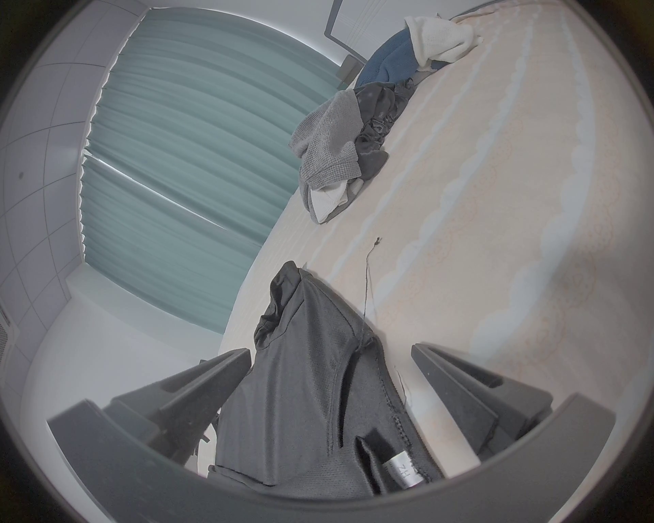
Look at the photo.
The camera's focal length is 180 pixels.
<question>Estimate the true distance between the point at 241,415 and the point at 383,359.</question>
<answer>Best guess: 12.7in.</answer>
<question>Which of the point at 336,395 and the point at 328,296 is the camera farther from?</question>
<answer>Looks like the point at 328,296.</answer>
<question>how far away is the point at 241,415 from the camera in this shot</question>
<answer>About 9.5in.</answer>
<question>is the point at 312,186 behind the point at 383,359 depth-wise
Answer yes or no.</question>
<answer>Yes</answer>
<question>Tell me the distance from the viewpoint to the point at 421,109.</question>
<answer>Roughly 7.7in.</answer>
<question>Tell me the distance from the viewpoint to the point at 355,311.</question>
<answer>Approximately 5.9in.</answer>
